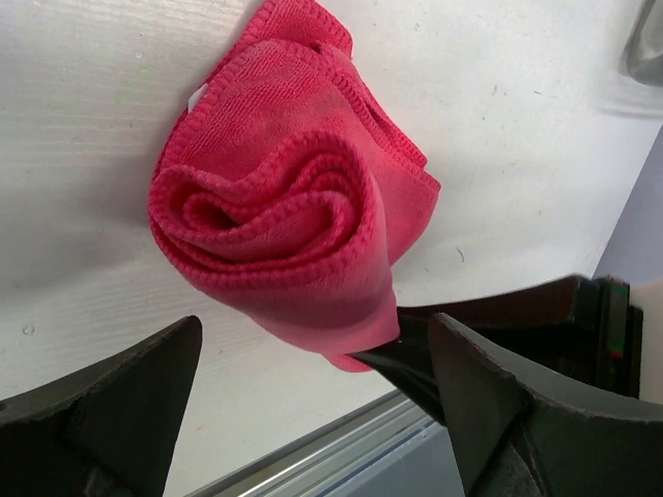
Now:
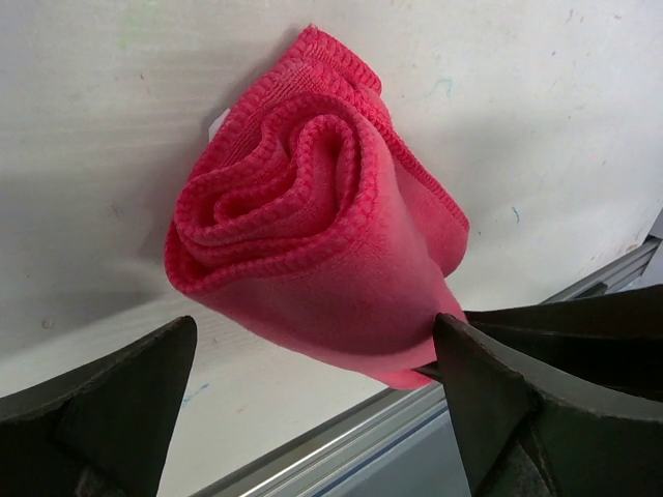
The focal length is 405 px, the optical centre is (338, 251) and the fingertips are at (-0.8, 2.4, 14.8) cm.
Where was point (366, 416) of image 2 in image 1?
[322, 444]
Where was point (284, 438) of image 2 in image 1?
[240, 462]
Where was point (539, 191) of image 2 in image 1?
[482, 234]
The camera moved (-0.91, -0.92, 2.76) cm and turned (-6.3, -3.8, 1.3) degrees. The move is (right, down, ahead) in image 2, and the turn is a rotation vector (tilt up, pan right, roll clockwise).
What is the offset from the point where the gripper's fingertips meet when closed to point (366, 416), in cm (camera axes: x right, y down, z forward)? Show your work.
Same point in image 1: (322, 444)
Lens distortion: small
With the camera's turn undone = (322, 444) rotated by (6.3, 3.8, -1.3) degrees = (353, 392)
Parallax in y = 392 - 416 = -24 px
Pixels from centre = 392 - 251 = 141 px
Depth = (focal length · move down - pixels from centre · move ahead) / parallax = (405 · (-0.92) - 141 · 2.76) / (-24) = (-372.6 - 389.16) / (-24) = -761.76 / (-24) = 31.7 cm
Right of the camera = (x - centre x) · depth / focal length = (366 - 338) · 31.7 / 405 = 2.2 cm
Down from the camera = (y - centre y) · depth / focal length = (416 - 251) · 31.7 / 405 = 12.9 cm
Offset = (right, down, depth) - fingertips = (2.2, 12.9, 31.7) - (-0.8, 2.4, 14.8) = (3.0, 10.5, 16.9) cm
Between the fingers? no
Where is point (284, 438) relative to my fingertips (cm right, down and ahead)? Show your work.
Same point in image 1: (240, 462)
Lens distortion: small
With the camera's turn undone = (240, 462) rotated by (6.3, 3.8, -1.3) degrees = (276, 408)
Parallax in y = 408 - 438 = -30 px
Pixels from centre = 408 - 251 = 157 px
Depth = (focal length · move down - pixels from centre · move ahead) / parallax = (405 · (-0.92) - 157 · 2.76) / (-30) = (-372.6 - 433.32) / (-30) = -805.92 / (-30) = 26.9 cm
Right of the camera = (x - centre x) · depth / focal length = (284 - 338) · 26.9 / 405 = -3.6 cm
Down from the camera = (y - centre y) · depth / focal length = (438 - 251) · 26.9 / 405 = 12.4 cm
Offset = (right, down, depth) - fingertips = (-3.6, 12.4, 26.9) - (-0.8, 2.4, 14.8) = (-2.8, 10.0, 12.1) cm
Between the fingers? no
